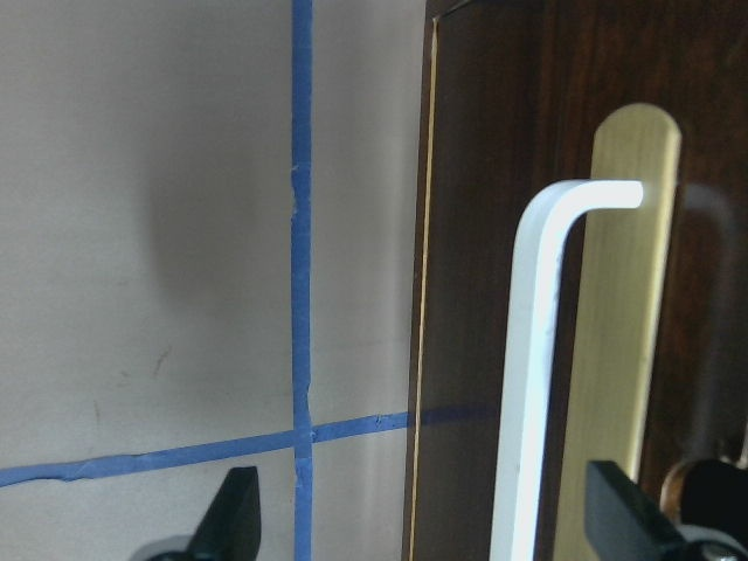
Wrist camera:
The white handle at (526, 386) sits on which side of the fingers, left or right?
right
